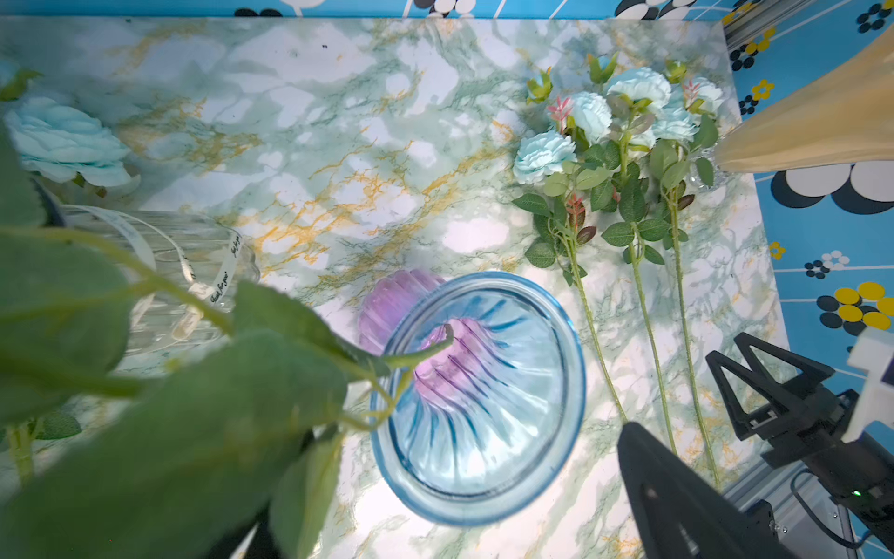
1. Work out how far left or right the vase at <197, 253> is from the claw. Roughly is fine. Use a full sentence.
The off-center distance of the vase at <197, 253> from the gripper centerline is 16cm left.
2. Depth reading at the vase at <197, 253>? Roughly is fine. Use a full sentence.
In this image, the depth of the vase at <197, 253> is roughly 19cm.
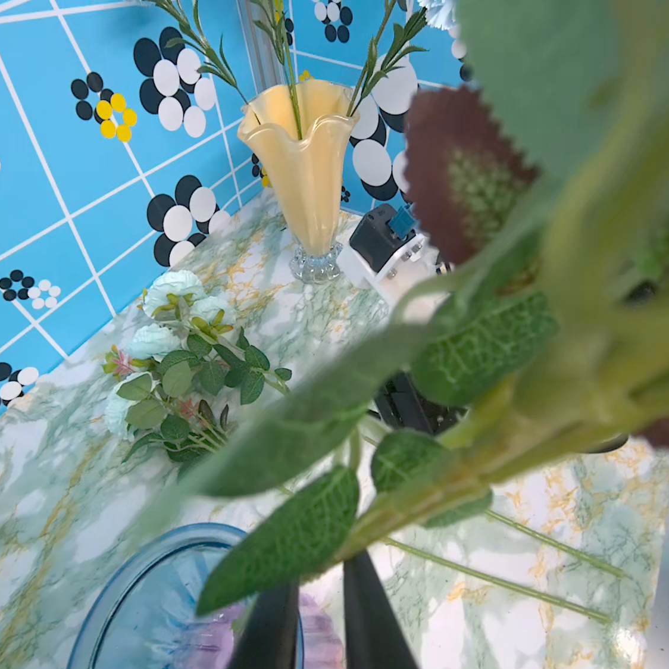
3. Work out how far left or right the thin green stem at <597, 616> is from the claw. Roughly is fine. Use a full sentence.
The off-center distance of the thin green stem at <597, 616> from the gripper centerline is 23cm right.
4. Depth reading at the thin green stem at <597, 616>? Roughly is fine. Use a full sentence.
In this image, the depth of the thin green stem at <597, 616> is roughly 33cm.
